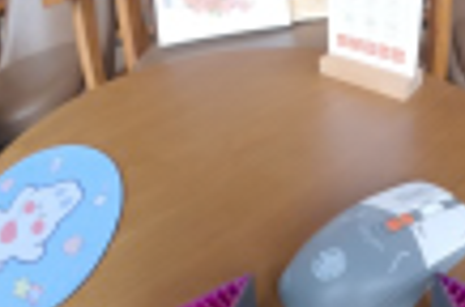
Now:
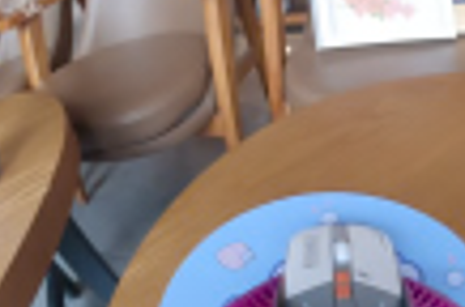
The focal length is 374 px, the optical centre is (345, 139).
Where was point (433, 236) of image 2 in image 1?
[104, 174]
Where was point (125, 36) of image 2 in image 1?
[35, 48]
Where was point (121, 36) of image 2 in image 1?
[32, 48]
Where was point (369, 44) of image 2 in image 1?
[205, 39]
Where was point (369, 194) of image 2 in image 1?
[86, 147]
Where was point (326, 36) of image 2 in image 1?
[166, 34]
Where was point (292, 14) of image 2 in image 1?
hidden
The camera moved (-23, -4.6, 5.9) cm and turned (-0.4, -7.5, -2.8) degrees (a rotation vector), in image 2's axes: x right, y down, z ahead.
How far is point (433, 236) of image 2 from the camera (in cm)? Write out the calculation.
In image 1: (104, 174)
Lens distortion: too large to triangulate
Estimated depth: about 23.9 cm
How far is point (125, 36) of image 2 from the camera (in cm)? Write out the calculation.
In image 1: (35, 48)
Lens distortion: too large to triangulate
Estimated depth: about 88.4 cm
